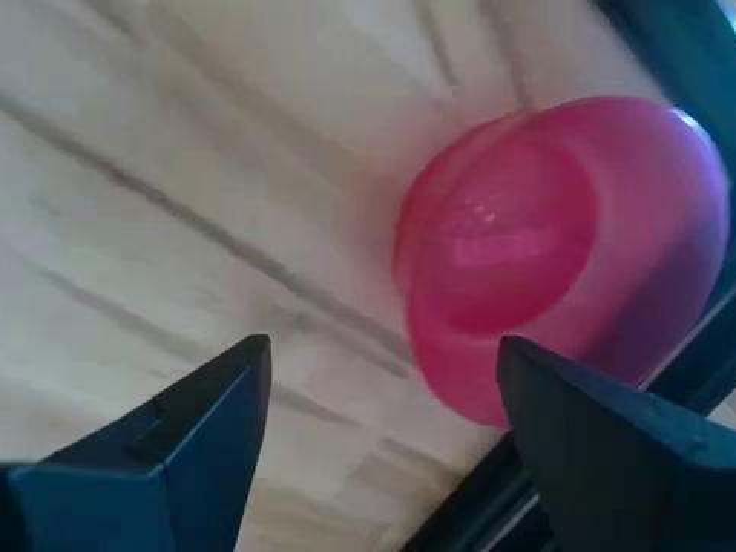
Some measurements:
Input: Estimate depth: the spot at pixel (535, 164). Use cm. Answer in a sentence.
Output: Seen from the camera, the spot at pixel (535, 164) lies at a depth of 18.3 centimeters.
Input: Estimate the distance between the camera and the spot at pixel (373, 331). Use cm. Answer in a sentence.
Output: In this image, the depth of the spot at pixel (373, 331) is roughly 20.7 centimeters.
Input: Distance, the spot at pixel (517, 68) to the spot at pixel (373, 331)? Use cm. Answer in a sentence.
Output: From the spot at pixel (517, 68) to the spot at pixel (373, 331) it is 11.3 centimeters.
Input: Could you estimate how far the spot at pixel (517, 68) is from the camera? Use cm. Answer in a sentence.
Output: The range from the camera to the spot at pixel (517, 68) is 18.1 centimeters.
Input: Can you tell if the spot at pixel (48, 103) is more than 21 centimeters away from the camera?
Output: no
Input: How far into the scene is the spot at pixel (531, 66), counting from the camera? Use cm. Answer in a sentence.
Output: Looking through the camera, the spot at pixel (531, 66) is about 18.3 centimeters away.
